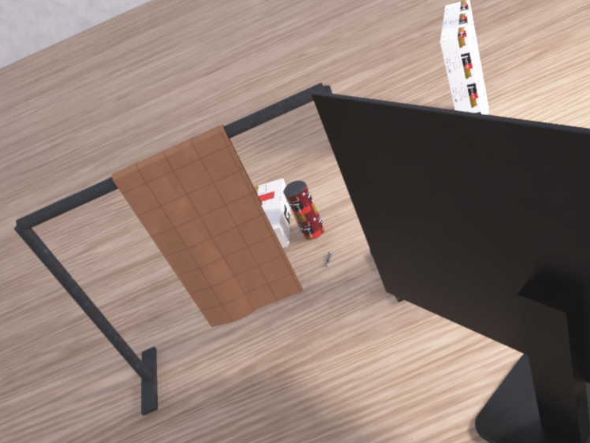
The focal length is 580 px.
- camera-nearest of the spot at (69, 168) and the spot at (320, 321): the spot at (320, 321)
- the spot at (243, 156) observed depth: 172 cm
- deeper of the can at (304, 209) and the spot at (249, 288): the can at (304, 209)
- closest between the spot at (522, 371) and the box at (463, 59): the spot at (522, 371)
